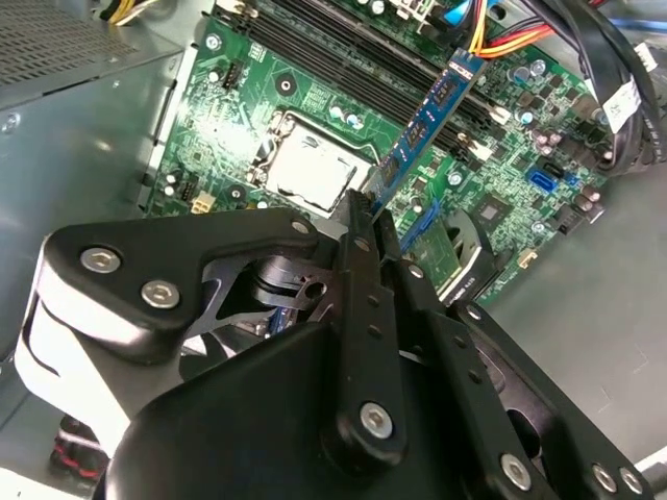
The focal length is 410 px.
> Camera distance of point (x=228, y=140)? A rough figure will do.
246 mm
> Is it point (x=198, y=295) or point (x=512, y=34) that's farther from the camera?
Point (x=512, y=34)
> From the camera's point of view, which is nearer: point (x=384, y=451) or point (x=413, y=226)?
Point (x=384, y=451)
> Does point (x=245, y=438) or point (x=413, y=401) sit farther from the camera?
Point (x=413, y=401)
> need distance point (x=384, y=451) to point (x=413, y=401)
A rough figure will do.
23 mm
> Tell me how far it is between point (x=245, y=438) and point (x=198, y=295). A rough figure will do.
29 mm
